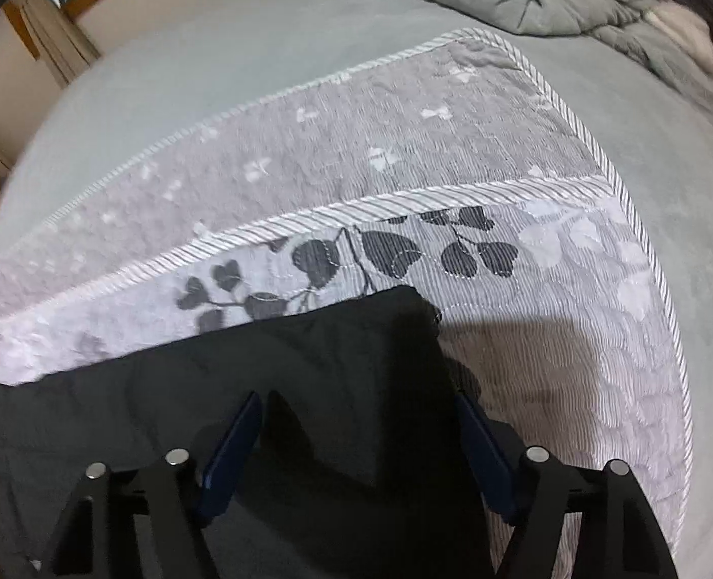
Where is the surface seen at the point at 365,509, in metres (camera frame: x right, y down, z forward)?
(0.003, 0.086, 0.100)

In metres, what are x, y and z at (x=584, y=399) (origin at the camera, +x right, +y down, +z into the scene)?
(0.108, 0.050, 0.111)

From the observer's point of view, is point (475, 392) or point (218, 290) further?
point (218, 290)

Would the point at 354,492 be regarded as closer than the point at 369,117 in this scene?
Yes

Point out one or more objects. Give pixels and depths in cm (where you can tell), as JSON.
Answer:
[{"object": "grey-green bed sheet", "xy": [710, 279]}, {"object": "quilt", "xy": [559, 269], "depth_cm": 13.6}, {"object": "rumpled grey duvet", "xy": [585, 1]}, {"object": "pants", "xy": [204, 371], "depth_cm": 13.6}]

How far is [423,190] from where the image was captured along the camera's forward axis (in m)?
0.169

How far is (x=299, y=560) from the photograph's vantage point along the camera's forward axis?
9.3 centimetres

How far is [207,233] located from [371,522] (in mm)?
190

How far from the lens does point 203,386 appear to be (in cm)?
13.2

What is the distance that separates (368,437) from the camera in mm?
112

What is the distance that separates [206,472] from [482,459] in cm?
8.1

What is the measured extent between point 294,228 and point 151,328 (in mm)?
115

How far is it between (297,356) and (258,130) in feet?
0.629

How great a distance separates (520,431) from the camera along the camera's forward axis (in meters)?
0.113

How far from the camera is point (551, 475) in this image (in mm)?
59

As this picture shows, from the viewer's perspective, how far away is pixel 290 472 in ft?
0.362

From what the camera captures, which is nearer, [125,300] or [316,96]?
[125,300]

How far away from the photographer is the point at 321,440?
11.4 cm
